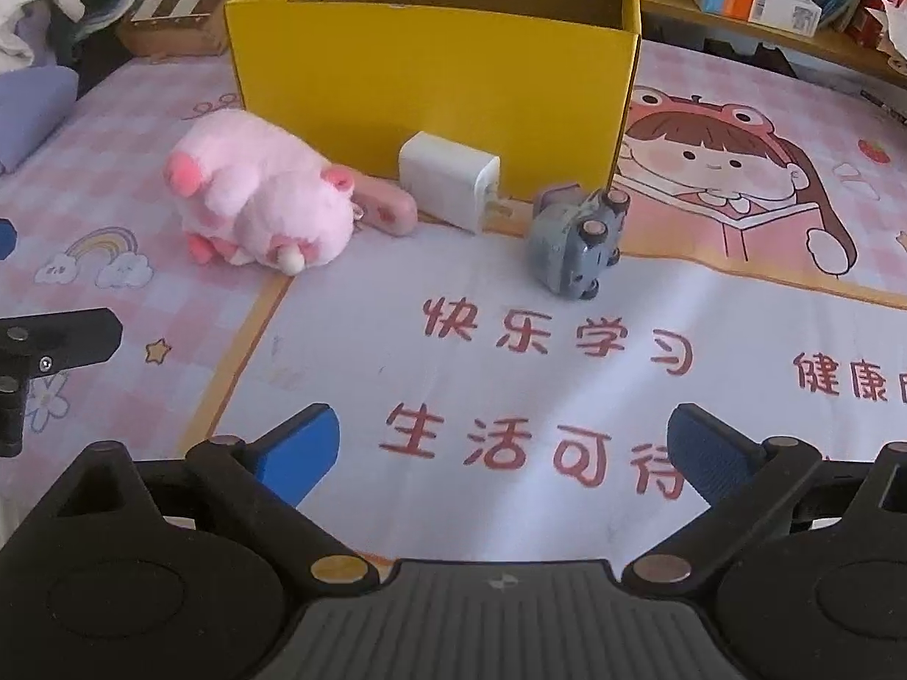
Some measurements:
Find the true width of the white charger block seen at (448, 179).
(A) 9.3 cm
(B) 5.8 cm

B

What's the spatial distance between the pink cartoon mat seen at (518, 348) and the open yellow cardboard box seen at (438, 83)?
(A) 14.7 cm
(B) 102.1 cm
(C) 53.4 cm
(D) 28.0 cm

A

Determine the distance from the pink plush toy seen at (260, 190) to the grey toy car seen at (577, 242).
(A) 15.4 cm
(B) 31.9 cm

A

